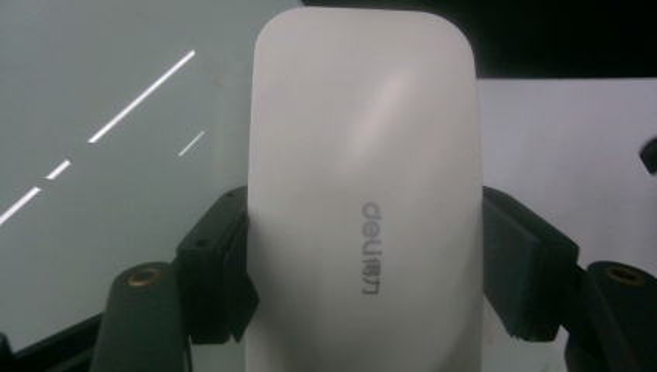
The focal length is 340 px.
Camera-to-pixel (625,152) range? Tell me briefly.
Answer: The depth is 0.293 m.
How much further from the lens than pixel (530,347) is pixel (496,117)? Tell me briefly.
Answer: My estimate is 0.189 m.
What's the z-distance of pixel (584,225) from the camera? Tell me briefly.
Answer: Close to 0.266 m.
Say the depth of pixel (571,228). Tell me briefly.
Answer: Approximately 0.269 m.
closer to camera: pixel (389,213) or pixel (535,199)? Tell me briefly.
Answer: Should be pixel (389,213).
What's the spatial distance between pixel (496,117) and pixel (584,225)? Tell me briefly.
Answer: Best guess: 0.164 m.
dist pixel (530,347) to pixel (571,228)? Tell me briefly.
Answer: Roughly 0.122 m in a straight line.
